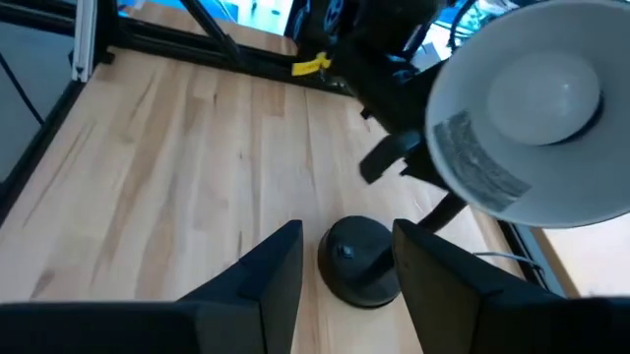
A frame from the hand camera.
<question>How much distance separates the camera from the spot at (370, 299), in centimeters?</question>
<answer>about 39.6 cm</answer>
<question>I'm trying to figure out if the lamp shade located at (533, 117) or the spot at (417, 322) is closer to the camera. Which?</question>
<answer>the spot at (417, 322)</answer>
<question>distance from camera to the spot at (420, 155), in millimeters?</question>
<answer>about 278 mm</answer>
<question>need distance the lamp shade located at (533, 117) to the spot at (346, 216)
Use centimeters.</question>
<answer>about 27.9 cm</answer>
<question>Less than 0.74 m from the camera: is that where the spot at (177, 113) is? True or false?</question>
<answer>true</answer>
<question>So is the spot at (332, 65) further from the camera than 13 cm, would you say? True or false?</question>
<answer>true</answer>
